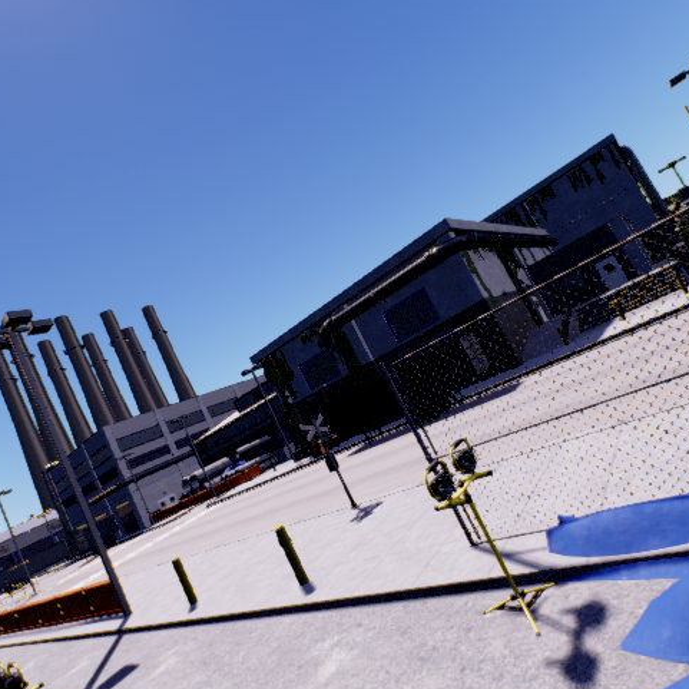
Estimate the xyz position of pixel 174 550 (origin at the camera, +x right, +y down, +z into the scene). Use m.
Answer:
(-9.60, 11.60, 25.10)

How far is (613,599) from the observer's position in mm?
4600

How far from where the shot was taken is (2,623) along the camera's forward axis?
891 inches

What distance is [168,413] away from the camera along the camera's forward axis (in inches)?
2775

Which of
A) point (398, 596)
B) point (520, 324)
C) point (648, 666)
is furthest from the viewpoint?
point (520, 324)

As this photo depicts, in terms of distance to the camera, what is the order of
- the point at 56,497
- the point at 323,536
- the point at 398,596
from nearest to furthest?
the point at 398,596, the point at 323,536, the point at 56,497

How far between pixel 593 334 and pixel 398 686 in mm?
26669

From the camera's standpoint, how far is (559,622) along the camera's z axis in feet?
15.2

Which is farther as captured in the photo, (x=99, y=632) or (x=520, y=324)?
(x=520, y=324)

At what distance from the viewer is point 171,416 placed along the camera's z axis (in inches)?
2780

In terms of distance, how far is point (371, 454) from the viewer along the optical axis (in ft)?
80.8

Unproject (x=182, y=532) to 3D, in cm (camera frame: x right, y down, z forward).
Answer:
(-1192, 1381, 3289)

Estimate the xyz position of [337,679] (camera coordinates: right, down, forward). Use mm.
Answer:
(-92, 4065, 5433)

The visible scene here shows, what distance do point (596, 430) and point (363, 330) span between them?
27.4m

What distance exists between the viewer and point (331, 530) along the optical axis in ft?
38.9

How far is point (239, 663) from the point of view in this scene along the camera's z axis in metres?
7.08

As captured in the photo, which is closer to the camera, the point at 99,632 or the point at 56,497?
the point at 99,632

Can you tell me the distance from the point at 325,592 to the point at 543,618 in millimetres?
4188

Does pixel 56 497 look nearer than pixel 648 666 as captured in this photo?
No

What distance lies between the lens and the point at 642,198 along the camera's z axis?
163 ft

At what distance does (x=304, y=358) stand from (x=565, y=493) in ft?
111

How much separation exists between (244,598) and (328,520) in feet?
12.4

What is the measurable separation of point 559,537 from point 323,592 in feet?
14.0
